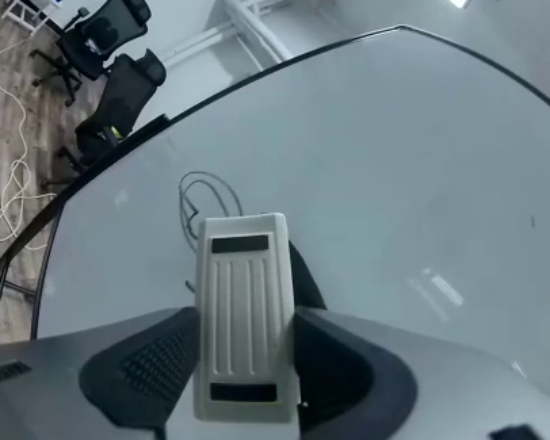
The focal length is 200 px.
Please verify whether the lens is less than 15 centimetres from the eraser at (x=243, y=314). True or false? true
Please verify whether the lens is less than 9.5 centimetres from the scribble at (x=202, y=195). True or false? false
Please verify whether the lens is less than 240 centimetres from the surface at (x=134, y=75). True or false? true
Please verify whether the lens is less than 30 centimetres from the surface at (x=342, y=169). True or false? true
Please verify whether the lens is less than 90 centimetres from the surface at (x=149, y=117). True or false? false
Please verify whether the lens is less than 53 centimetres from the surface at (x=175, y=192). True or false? true
